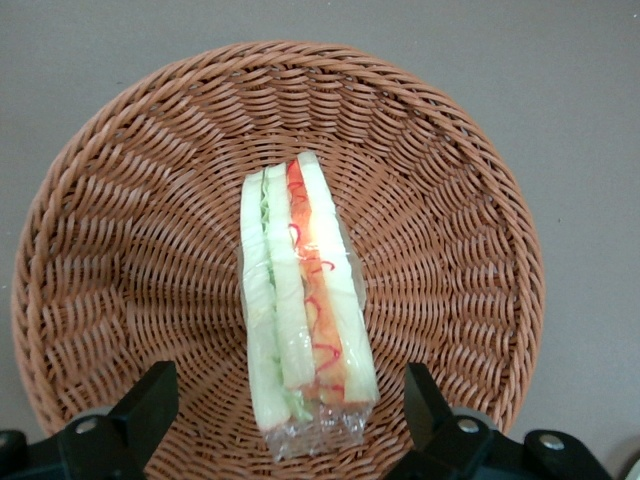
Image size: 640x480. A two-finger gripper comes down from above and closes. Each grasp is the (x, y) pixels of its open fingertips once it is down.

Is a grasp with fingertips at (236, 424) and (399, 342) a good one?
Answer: Yes

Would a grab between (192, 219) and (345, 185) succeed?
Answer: No

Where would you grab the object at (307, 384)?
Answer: [[213, 347], [391, 288]]

